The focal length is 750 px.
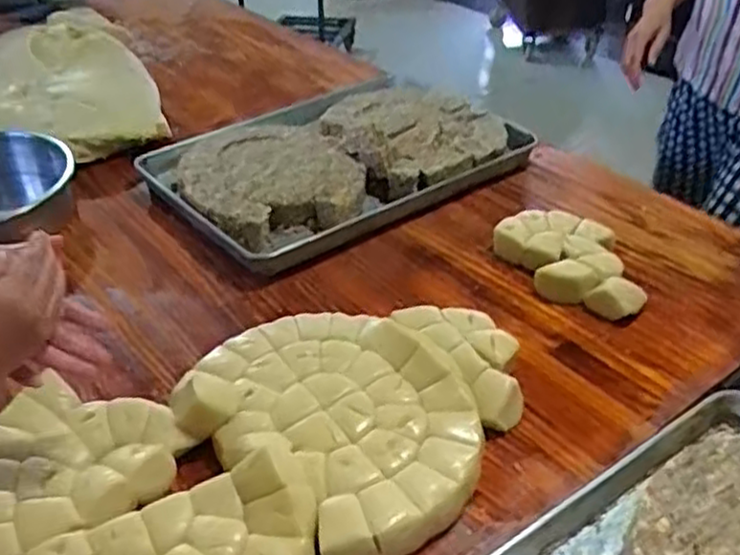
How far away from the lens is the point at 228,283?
1.052m

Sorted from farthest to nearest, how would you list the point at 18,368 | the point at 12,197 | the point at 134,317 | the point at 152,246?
1. the point at 12,197
2. the point at 152,246
3. the point at 134,317
4. the point at 18,368

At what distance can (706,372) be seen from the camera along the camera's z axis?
0.930 meters

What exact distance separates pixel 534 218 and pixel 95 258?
64.5cm

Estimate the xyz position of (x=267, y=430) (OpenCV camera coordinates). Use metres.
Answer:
(-0.108, 0.161, 0.789)

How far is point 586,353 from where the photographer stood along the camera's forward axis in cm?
95.2

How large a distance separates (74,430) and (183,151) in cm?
61.5

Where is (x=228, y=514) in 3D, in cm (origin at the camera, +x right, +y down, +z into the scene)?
(-13.5, 22.5, 71.0)

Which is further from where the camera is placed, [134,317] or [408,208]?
[408,208]

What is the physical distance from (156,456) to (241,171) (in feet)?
1.904

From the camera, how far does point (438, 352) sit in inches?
34.02

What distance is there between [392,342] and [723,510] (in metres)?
0.383

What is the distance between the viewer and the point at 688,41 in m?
1.566

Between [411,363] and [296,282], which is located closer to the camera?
[411,363]

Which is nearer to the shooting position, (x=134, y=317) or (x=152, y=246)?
(x=134, y=317)

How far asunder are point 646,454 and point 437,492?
0.787 feet

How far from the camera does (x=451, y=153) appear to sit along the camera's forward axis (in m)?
1.283

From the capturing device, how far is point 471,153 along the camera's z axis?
1273 millimetres

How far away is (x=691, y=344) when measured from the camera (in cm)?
96.1

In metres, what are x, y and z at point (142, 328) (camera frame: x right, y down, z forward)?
(-0.310, 0.070, 1.013)

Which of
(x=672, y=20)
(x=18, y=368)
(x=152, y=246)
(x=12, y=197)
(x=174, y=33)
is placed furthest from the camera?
(x=174, y=33)

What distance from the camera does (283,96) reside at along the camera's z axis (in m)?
1.972

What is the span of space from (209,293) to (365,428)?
0.340 metres
